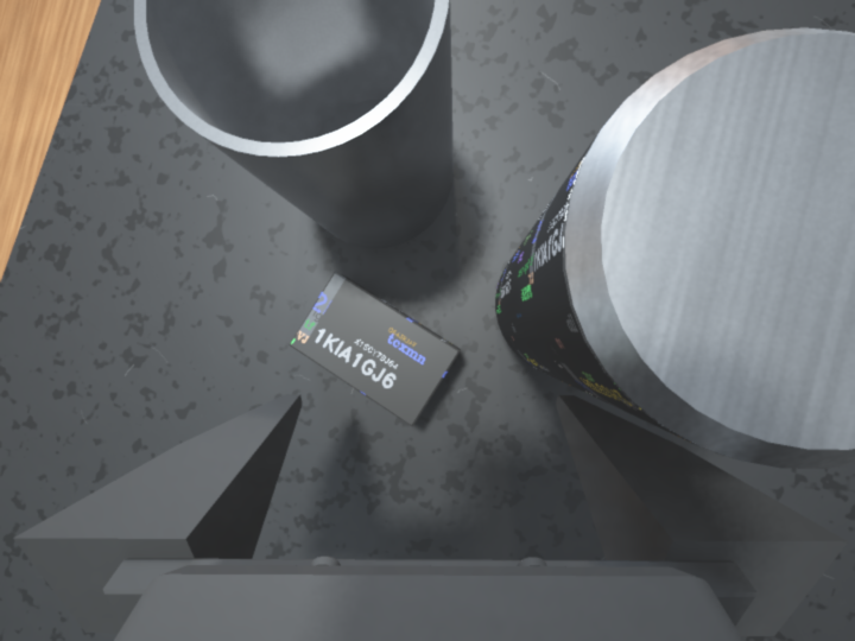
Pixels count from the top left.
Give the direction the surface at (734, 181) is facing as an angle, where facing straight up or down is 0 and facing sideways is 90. About 0°.
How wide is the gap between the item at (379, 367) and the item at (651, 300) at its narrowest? About 0.020 meters.
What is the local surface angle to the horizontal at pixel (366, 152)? About 90°.
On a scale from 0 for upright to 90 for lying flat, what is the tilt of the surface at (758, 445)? About 46°.
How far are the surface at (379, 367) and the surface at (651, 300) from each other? About 0.119 meters.
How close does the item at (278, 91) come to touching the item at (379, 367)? About 0.016 meters.
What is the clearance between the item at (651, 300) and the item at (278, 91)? About 0.039 meters.
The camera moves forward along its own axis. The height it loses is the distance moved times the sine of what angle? About 85°.
